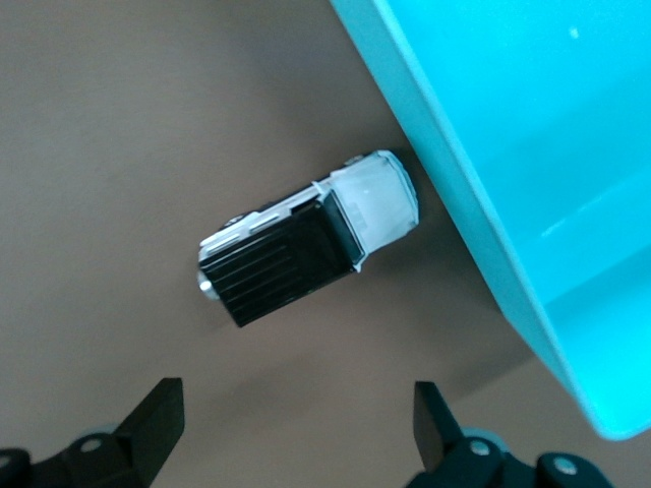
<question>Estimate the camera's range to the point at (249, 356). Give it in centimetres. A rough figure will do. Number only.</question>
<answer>27</answer>
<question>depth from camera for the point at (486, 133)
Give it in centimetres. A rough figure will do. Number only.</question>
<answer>24</answer>
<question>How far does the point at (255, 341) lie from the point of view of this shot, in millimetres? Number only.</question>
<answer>268</answer>
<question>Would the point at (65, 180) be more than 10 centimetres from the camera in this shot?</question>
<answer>yes</answer>
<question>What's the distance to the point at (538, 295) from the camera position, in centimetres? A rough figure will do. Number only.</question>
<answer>28</answer>
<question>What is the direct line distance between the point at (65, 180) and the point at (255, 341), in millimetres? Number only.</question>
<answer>152</answer>
